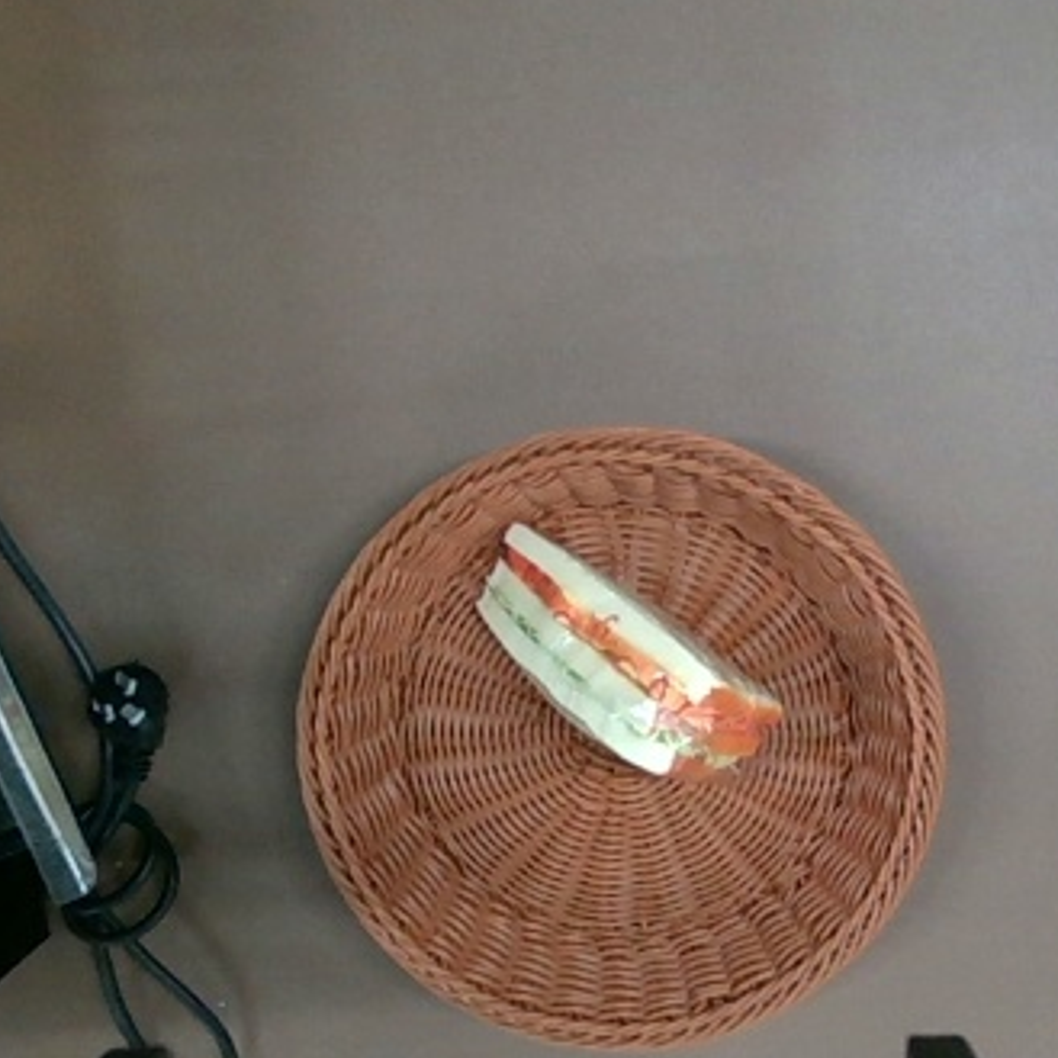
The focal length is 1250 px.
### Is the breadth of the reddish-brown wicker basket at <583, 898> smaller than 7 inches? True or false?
False

